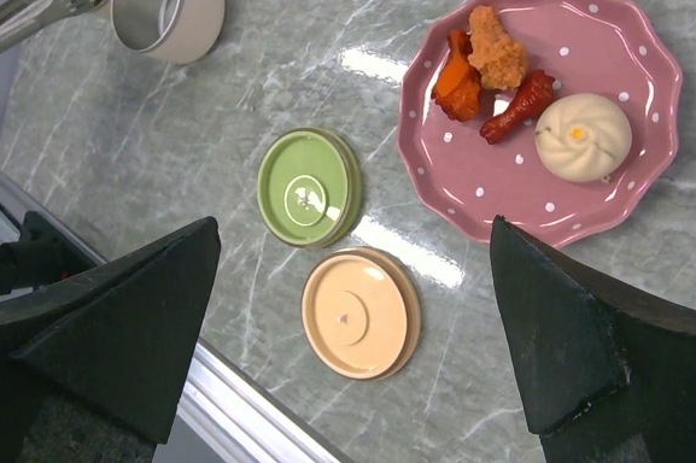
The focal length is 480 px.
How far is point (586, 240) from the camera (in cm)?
33.4
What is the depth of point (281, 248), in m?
0.47
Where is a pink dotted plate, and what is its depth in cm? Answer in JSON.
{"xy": [589, 35], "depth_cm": 33.0}
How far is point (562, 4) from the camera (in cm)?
33.9
